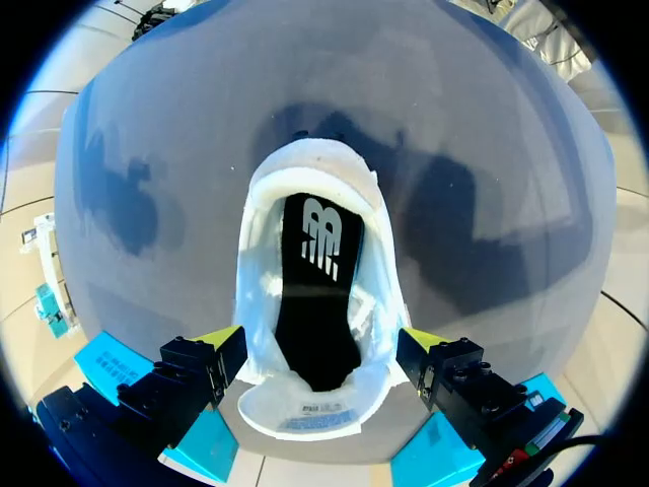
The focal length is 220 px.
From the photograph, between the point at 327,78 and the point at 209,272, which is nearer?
the point at 327,78

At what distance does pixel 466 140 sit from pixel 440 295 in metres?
0.17

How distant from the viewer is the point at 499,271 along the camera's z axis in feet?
0.62

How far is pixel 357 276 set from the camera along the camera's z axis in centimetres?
15.1

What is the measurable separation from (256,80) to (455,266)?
278mm

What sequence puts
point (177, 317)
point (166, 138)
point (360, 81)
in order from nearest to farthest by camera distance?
point (360, 81) → point (166, 138) → point (177, 317)

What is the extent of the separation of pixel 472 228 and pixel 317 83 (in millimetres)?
207

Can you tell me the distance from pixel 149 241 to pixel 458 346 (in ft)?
1.05

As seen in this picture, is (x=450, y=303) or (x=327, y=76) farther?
(x=450, y=303)

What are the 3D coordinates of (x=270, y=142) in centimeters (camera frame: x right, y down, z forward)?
(-4.8, -9.7, 17.5)

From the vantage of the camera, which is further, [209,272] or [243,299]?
[209,272]

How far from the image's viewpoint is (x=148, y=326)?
255 millimetres

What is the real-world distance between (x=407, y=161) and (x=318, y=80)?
0.11 m

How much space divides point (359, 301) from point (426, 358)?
0.08m

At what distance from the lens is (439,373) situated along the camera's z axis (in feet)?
0.20

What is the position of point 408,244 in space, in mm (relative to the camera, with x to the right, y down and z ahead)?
(80, -4, 190)

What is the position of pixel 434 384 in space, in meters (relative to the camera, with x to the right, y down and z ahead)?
(0.044, 0.053, 0.064)

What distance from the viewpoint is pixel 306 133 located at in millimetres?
170

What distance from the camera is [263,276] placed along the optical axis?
14.0 centimetres

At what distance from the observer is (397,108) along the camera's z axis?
0.16 metres

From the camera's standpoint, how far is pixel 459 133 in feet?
0.51

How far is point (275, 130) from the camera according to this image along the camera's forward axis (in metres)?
0.17

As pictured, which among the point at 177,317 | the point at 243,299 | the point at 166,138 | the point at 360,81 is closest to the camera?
the point at 243,299
